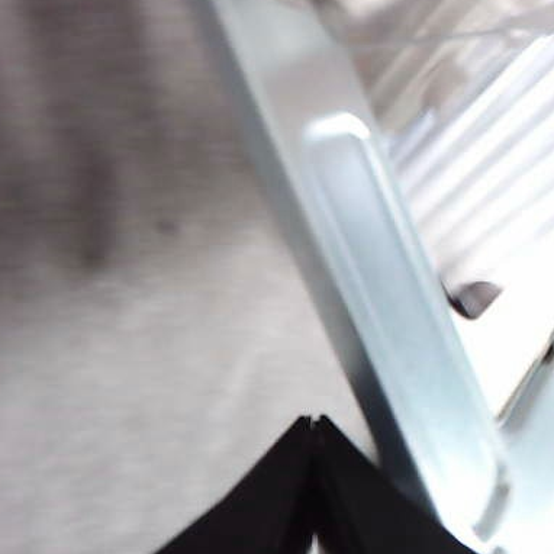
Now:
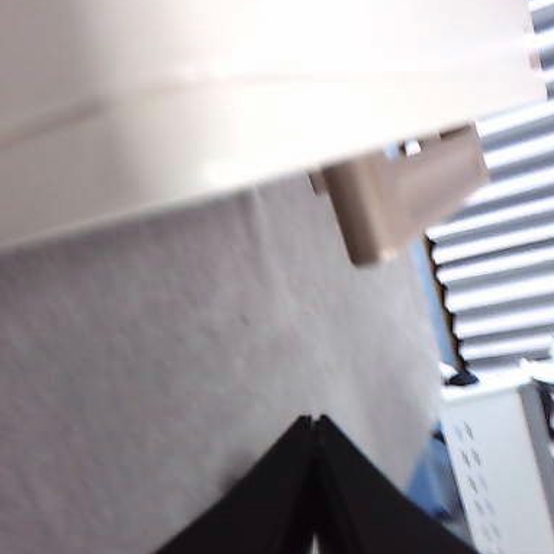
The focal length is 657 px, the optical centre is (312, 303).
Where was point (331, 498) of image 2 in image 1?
on the gripper
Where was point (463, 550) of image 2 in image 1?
on the gripper
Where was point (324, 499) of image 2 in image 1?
on the gripper
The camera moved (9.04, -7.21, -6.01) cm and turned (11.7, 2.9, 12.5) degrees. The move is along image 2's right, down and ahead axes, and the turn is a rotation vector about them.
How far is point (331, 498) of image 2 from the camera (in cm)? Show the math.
In image 1: it moves with the camera, so can't triangulate
Estimated depth ≈ 9.7 cm
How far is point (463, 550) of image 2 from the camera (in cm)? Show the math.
In image 1: it moves with the camera, so can't triangulate
Estimated depth ≈ 8.0 cm
